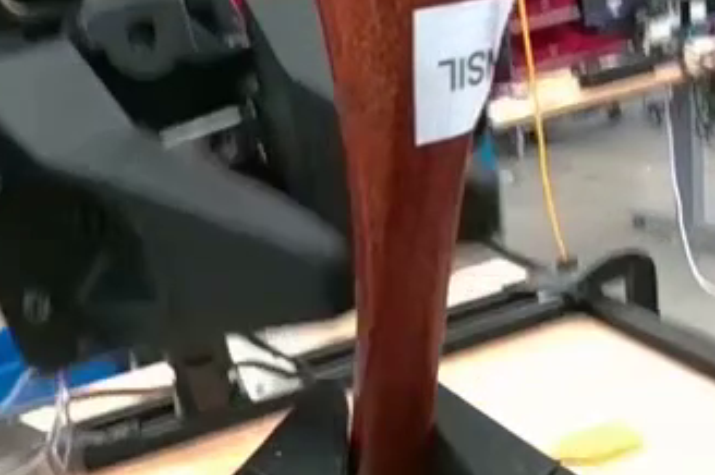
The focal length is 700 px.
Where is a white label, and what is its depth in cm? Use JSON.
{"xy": [461, 68], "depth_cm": 6.8}
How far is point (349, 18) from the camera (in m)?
0.07
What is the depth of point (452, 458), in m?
0.08
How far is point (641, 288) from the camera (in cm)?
68.8
